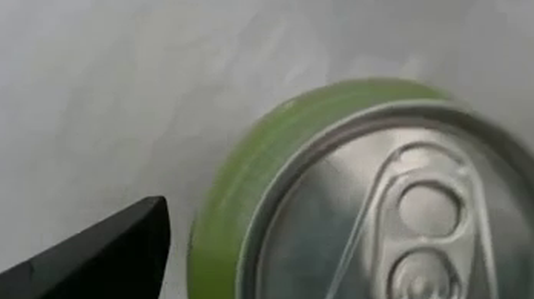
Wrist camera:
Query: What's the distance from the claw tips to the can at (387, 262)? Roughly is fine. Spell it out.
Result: Four centimetres
